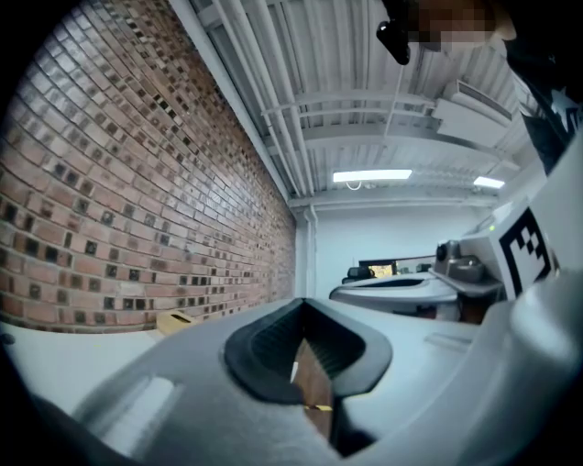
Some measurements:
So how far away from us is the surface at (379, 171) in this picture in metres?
1.51
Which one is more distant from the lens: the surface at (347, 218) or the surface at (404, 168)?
surface at (347, 218)
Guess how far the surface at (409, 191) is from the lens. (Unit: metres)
2.23
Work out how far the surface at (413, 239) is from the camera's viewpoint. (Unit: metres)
2.39
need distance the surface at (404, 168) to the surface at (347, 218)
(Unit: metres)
1.54
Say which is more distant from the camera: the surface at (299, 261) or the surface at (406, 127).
surface at (299, 261)
